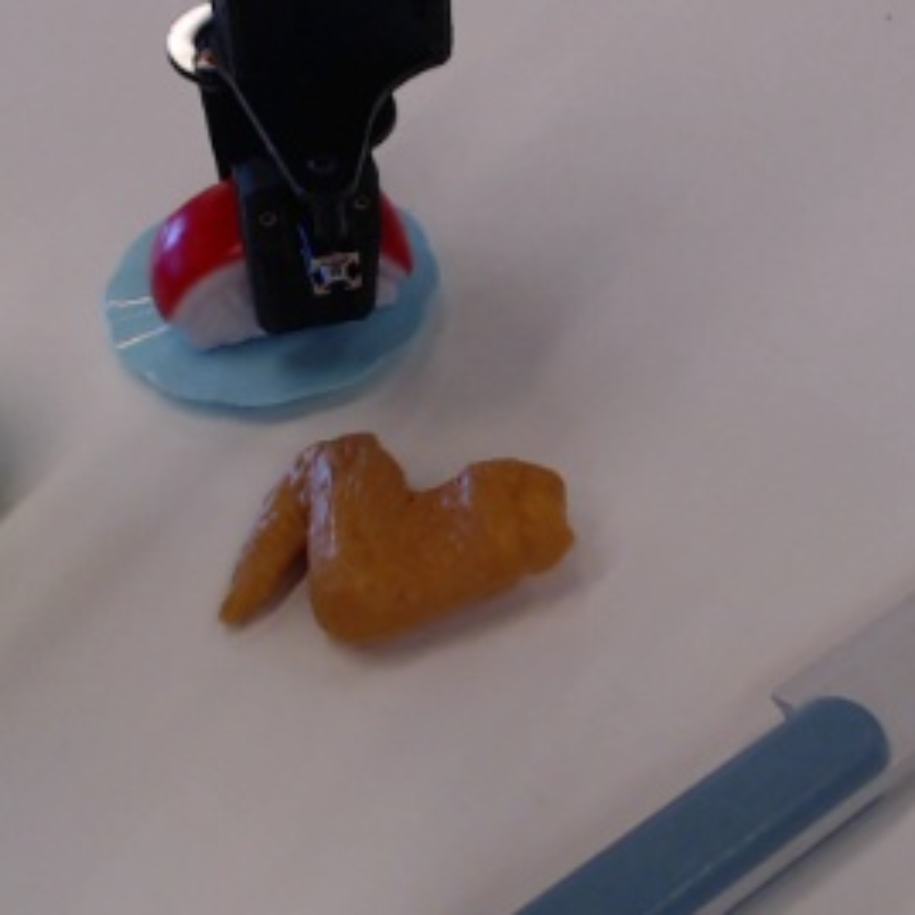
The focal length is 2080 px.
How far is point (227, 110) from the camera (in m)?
0.476
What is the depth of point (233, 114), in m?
0.478
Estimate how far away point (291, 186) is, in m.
0.417
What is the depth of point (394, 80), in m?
0.436
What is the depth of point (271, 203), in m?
0.434
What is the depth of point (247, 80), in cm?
43.1
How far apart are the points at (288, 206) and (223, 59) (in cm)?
3.4
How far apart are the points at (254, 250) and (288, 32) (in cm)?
4.8
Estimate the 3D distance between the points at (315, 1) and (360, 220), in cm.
4.8
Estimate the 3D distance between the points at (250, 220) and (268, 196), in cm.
0.8
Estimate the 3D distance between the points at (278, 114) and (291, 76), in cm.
1.1
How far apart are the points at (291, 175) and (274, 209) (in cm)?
2.2
